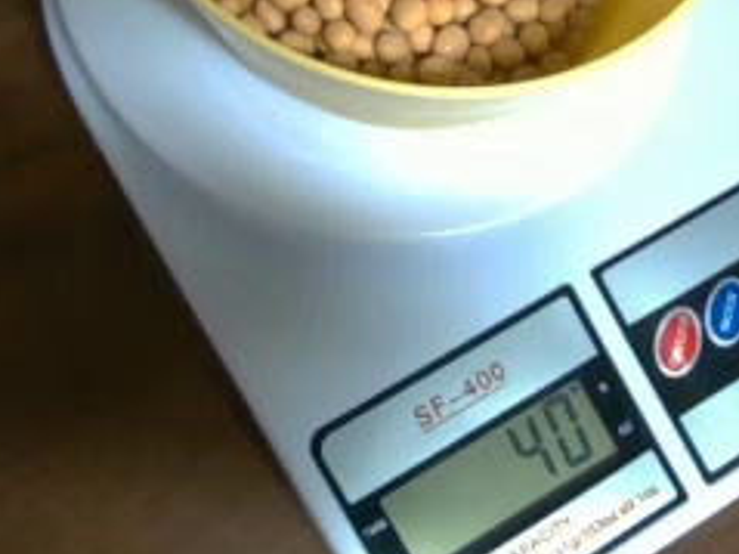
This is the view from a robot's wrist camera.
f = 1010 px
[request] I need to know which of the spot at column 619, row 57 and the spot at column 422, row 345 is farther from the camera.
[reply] The spot at column 422, row 345
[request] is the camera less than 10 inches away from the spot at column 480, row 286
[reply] Yes
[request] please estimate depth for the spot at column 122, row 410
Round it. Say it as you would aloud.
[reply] Nine inches
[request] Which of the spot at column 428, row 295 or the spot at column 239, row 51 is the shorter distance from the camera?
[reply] The spot at column 239, row 51
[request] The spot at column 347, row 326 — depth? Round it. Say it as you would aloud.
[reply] Eight inches
